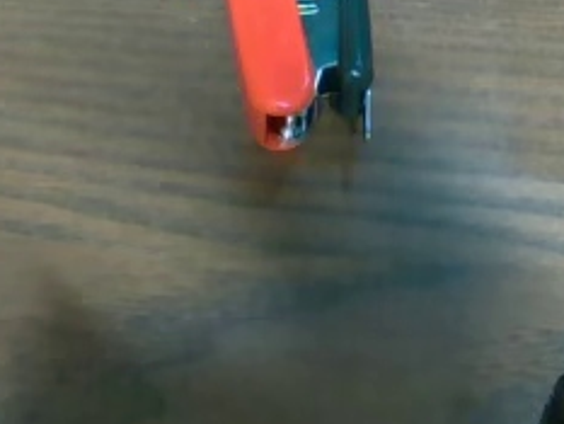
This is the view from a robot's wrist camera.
Input: How much distance separates the camera from the spot at (x=277, y=258), in cm? Roughly is fine.
Output: 19 cm, roughly.
Input: What's the depth of the spot at (x=451, y=112) in this frame, in cm? Roughly is fine.
Output: The camera is 20 cm from the spot at (x=451, y=112).
Input: From the camera, how far is the spot at (x=509, y=245), in cm? Roughly is fine.
Output: About 19 cm from the camera.
Input: Let me know the depth of the spot at (x=122, y=151). I need it in cm. Roughly is fine.
Output: Around 20 cm.
Input: What's the front-to-back distance from the spot at (x=102, y=318) to the spot at (x=134, y=10), relative to the camera, in cm? Roughly is fine.
Output: Estimated 3 cm.
Input: Camera distance of the spot at (x=480, y=146), in cm? Roughly is fine.
Output: Looks like 20 cm.
